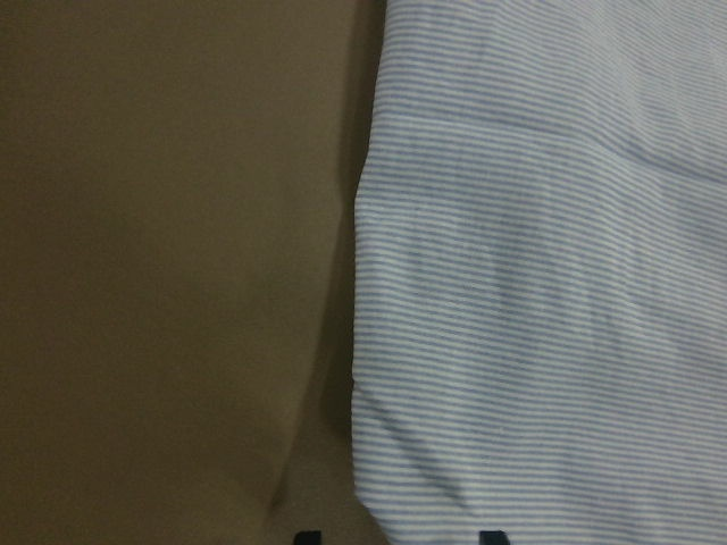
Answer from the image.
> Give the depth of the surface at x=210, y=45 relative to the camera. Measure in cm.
17.4 cm
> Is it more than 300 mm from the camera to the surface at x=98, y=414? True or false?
False
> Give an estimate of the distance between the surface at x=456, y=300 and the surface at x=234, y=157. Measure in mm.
91 mm
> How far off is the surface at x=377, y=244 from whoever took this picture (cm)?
18.3 cm
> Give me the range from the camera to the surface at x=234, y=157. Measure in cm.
17.4 cm
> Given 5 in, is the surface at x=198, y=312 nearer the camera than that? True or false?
False
